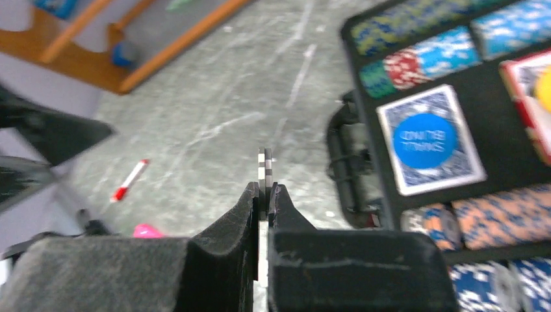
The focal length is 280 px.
**Is the point at (x=340, y=176) at a shallower depth than the point at (x=207, y=77)?**
Yes

**Can you estimate how far the point at (x=340, y=176) is from the point at (x=45, y=205) (cm)?**
73.9 centimeters

**What is the distance between the point at (x=81, y=37) and the point at (x=207, y=77), measured point to point (cm)?**
29.0 centimeters

**What's the distance to the point at (x=6, y=207) from the camera position (cm)?**
18.1 centimeters

**How far is the point at (x=505, y=69) from where the picture was taken (cm)?**
23.9 centimeters

**Estimate the distance between the camera and the point at (x=81, y=37). [cm]**
55.6 centimeters

